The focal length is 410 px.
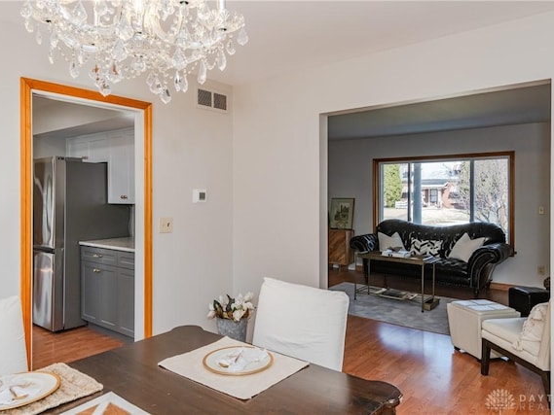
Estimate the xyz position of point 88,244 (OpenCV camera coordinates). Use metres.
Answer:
(-1.88, 0.37, 4.08)

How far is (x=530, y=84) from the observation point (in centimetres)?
233

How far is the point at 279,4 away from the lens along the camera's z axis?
215cm

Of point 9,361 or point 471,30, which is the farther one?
point 471,30

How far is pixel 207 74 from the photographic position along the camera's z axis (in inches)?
132

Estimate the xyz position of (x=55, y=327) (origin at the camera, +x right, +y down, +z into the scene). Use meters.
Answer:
(-2.17, 1.17, 4.02)

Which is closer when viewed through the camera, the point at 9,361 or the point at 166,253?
the point at 9,361

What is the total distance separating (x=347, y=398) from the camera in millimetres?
1275

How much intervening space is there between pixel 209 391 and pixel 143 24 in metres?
1.34

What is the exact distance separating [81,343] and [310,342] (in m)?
2.87

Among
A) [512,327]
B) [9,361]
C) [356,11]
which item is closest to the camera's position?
[9,361]

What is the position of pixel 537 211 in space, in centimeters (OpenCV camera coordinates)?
(367, 5, 568)

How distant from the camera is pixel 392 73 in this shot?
281cm

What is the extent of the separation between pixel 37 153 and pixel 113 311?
2.44 m

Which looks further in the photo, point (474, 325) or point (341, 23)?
point (474, 325)

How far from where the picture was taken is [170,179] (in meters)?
3.21

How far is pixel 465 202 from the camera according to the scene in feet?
21.2

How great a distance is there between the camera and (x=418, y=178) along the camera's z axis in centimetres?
694

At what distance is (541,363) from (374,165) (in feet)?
16.7

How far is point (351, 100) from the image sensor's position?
3.00 metres

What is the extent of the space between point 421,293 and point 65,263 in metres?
4.22

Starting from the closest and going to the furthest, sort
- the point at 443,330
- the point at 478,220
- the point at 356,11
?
1. the point at 356,11
2. the point at 443,330
3. the point at 478,220

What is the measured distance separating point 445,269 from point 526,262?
132 centimetres
